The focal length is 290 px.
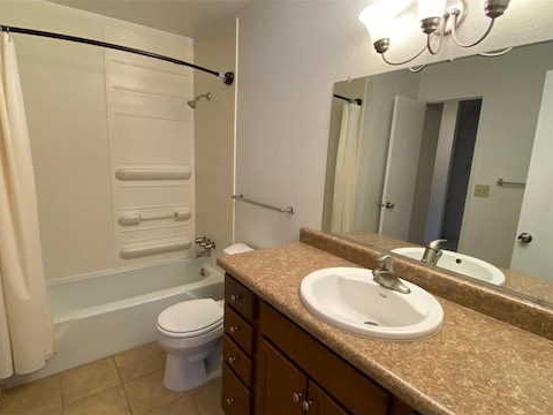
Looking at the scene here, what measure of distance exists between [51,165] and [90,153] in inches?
10.3

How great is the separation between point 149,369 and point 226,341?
33.5 inches

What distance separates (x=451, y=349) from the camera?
73 centimetres

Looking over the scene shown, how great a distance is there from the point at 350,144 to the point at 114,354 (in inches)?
78.8

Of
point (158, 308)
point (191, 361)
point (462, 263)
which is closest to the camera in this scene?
point (462, 263)

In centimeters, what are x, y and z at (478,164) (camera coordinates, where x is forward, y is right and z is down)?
(102, 71, -15)

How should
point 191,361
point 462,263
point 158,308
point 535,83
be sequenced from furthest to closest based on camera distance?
point 158,308 > point 191,361 > point 462,263 > point 535,83

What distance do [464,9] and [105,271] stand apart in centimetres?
276

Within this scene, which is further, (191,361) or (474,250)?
(191,361)

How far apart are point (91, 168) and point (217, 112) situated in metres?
1.06

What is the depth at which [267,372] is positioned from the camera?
1.06 metres

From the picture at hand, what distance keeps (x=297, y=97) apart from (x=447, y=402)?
4.63ft

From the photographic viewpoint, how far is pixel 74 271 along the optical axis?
2.25m

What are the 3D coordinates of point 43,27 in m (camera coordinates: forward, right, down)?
(1.92, -1.58, -1.22)

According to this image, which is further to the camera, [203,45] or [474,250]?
[203,45]

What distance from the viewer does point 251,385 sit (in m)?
1.17

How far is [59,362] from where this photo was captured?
1.74m

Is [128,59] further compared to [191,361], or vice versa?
[128,59]

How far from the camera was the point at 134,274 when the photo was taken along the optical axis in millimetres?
2473

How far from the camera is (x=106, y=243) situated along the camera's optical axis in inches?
92.6

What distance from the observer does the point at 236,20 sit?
6.38 ft

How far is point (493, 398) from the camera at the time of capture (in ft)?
1.94

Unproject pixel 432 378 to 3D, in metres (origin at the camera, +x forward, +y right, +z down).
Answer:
(0.63, 0.34, 0.37)
